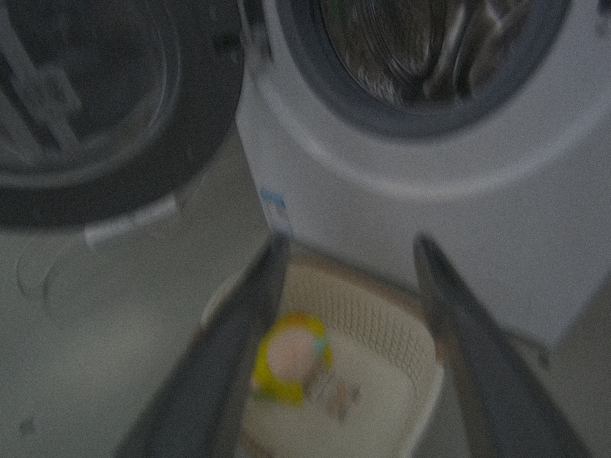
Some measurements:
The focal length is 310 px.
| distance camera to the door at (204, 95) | 45.2cm. |
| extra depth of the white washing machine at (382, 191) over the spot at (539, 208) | 14.0cm. |
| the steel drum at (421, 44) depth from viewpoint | 65.1cm. |
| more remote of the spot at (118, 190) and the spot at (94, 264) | The spot at (94, 264). |
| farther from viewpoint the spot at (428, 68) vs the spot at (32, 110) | The spot at (428, 68). |
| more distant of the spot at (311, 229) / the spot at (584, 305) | The spot at (311, 229). |
